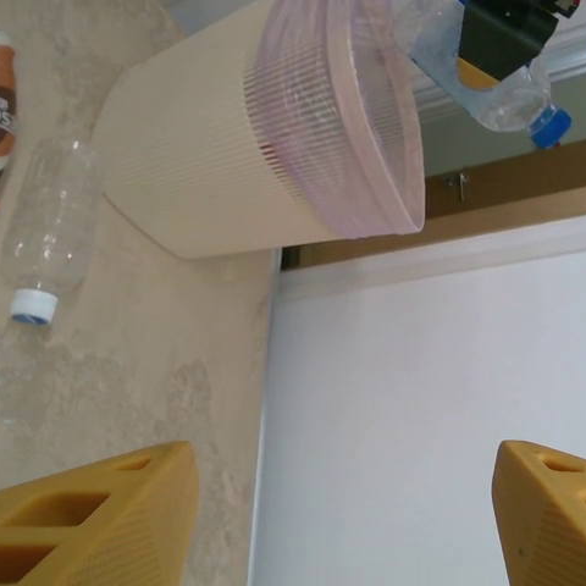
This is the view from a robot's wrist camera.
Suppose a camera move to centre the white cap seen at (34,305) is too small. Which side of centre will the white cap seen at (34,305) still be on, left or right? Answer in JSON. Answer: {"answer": "left"}
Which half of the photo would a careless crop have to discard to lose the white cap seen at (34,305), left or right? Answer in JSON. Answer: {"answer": "left"}
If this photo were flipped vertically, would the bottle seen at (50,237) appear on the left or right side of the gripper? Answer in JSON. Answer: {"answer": "left"}
